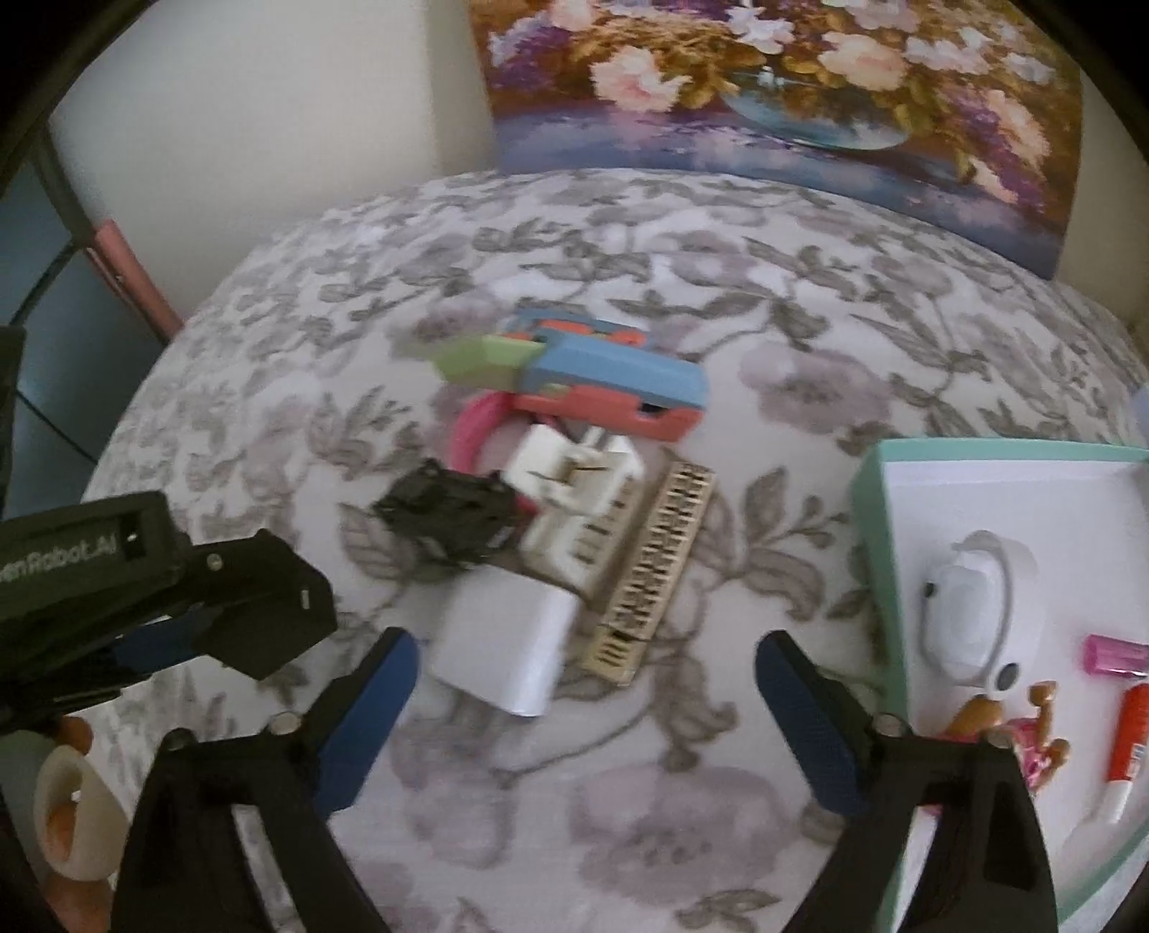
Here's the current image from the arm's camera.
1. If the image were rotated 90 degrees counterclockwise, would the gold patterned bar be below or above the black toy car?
above
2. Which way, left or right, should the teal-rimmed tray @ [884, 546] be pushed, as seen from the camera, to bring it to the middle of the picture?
left
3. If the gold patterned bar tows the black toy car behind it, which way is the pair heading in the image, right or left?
right
